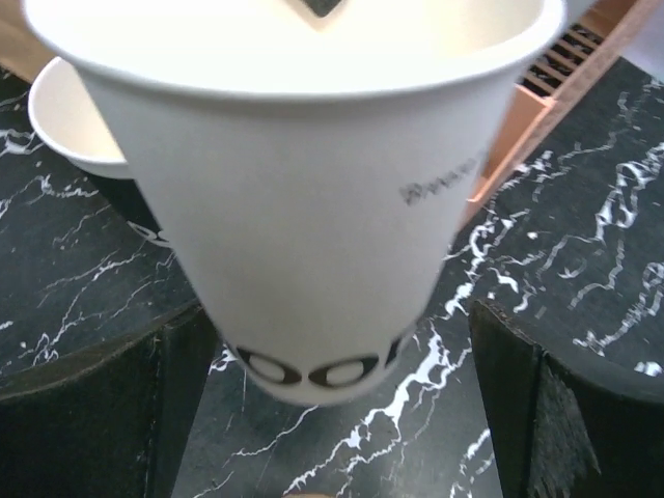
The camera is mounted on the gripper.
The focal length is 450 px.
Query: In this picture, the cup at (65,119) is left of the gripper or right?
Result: left
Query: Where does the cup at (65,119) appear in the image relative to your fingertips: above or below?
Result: above
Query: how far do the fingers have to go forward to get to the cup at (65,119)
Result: roughly 4.1 in
